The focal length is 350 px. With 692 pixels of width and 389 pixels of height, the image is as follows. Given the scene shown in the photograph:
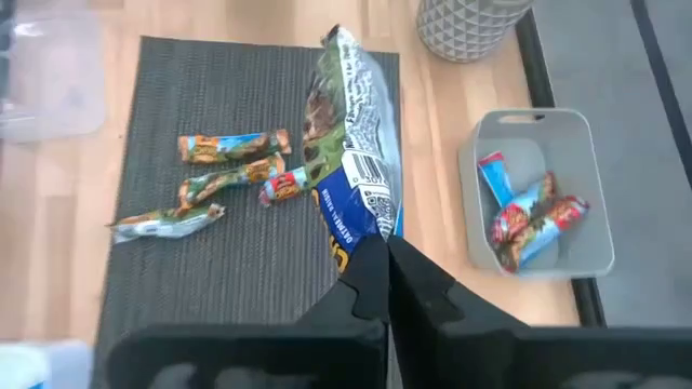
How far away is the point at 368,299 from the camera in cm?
6.5

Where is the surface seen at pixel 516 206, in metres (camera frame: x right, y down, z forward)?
(0.216, 0.017, 0.437)

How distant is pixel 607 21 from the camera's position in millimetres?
1636

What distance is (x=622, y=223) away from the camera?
143.2 centimetres

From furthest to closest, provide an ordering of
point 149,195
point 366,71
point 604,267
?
point 149,195 → point 604,267 → point 366,71

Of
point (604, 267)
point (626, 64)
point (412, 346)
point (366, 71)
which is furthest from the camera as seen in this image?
point (626, 64)

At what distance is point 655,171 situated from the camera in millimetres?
1496

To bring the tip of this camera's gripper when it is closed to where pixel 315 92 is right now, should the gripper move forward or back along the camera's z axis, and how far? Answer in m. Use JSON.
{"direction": "forward", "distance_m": 0.029}

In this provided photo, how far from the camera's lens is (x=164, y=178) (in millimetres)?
444

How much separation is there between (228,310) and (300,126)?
0.820 feet

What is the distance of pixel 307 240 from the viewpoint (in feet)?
1.462

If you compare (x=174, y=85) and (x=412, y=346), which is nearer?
(x=412, y=346)

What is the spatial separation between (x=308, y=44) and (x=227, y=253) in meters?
0.309

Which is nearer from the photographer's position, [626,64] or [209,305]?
[209,305]

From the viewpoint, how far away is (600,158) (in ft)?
4.876

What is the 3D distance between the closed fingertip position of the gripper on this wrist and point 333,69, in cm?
7.2

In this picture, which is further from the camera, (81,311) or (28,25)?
(28,25)

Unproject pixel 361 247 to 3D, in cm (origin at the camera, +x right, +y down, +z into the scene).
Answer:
(0.5, 1.4, 9.2)

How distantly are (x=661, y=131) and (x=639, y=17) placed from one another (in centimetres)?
57.3

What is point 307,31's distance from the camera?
504 millimetres

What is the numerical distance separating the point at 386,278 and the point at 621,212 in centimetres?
178.5

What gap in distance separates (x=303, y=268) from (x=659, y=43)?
6.882 feet

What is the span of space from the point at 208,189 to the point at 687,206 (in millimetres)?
1933

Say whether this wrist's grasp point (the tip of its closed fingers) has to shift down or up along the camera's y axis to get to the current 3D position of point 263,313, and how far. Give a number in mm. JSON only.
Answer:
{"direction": "down", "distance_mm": 127}

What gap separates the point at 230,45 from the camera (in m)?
0.489

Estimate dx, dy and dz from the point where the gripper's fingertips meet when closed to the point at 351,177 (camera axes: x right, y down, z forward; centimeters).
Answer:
(-0.8, -2.4, 0.7)

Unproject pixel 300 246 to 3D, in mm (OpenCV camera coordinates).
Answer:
(-55, 67, 443)
